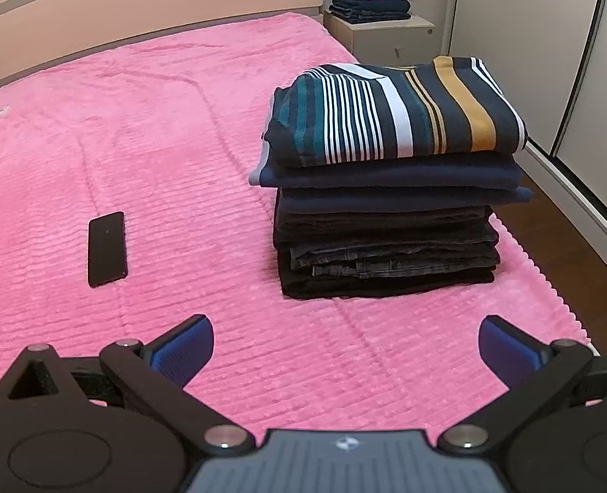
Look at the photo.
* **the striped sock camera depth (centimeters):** Not visible
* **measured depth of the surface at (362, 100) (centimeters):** 53
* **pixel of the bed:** (78, 133)
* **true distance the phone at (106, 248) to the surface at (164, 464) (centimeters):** 80
